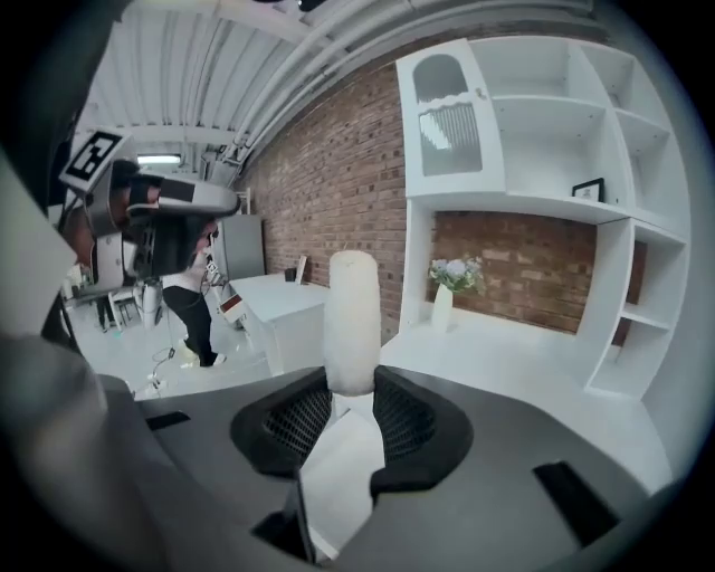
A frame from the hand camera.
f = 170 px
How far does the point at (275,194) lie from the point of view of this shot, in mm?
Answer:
1715mm
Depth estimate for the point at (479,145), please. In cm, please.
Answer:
32.4cm
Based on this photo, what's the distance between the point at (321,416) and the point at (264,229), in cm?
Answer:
245.6cm
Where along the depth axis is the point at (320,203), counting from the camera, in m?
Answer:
1.249m
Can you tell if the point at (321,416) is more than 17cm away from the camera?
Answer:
no
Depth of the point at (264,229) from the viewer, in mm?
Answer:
2063mm
